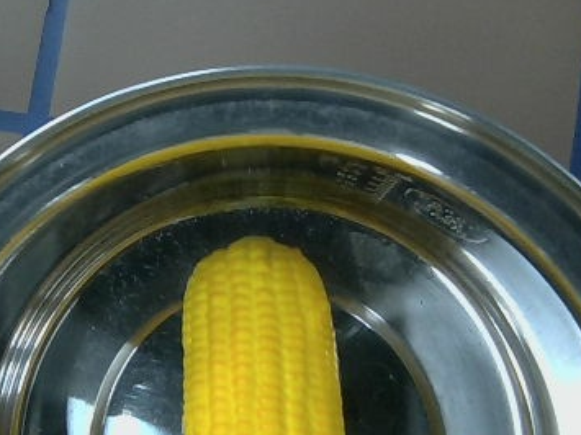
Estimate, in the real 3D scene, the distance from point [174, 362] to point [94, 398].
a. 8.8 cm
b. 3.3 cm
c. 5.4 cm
b.
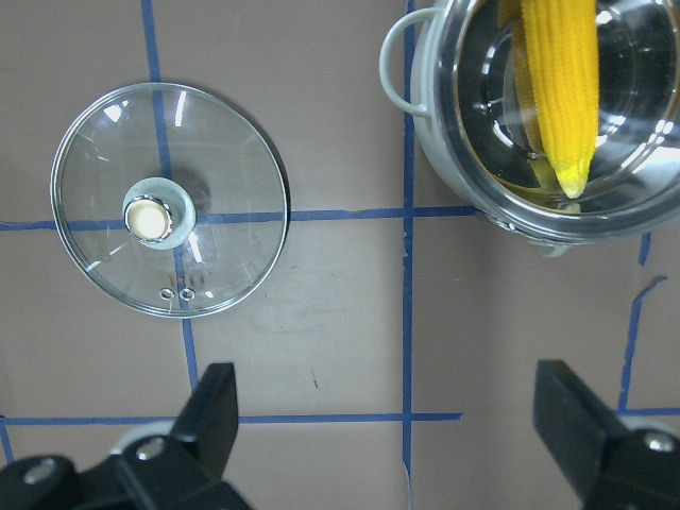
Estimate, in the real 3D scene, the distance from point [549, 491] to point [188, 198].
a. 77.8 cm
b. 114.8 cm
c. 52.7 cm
c.
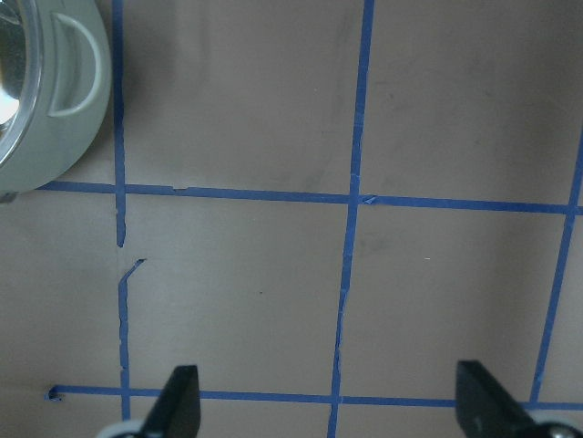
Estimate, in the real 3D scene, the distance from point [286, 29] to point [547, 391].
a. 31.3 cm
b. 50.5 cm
b.
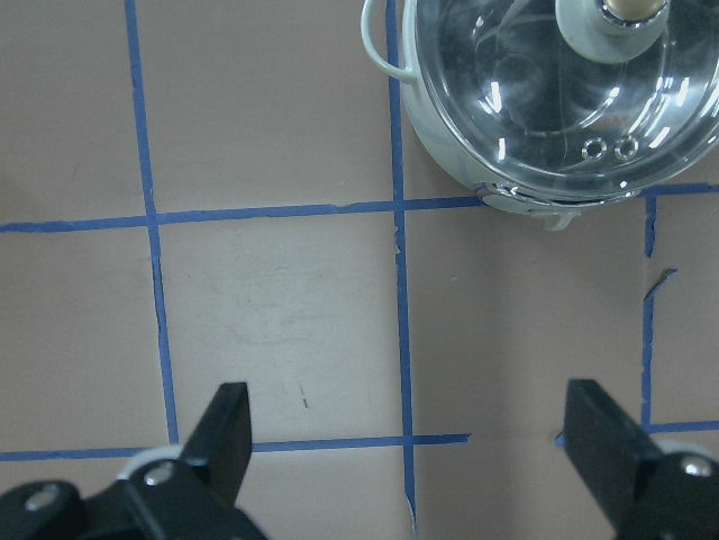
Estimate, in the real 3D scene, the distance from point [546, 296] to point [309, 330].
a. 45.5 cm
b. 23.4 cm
b.
